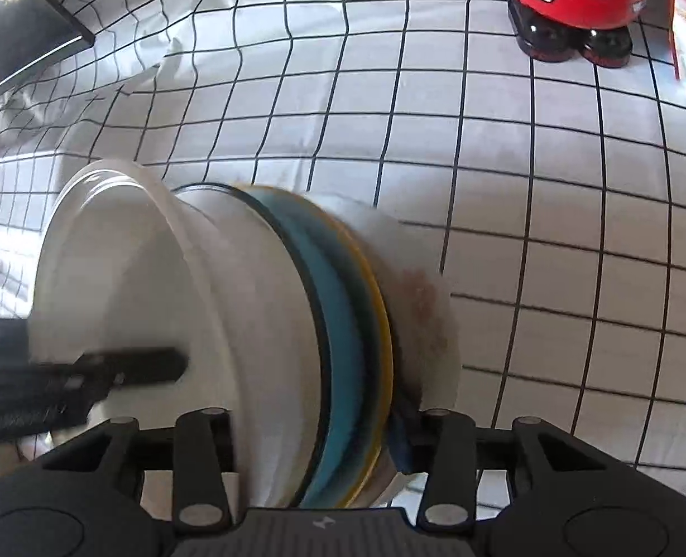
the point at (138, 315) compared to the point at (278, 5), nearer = The point at (138, 315)
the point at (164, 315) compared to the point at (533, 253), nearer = The point at (164, 315)
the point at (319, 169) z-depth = 28.2 centimeters
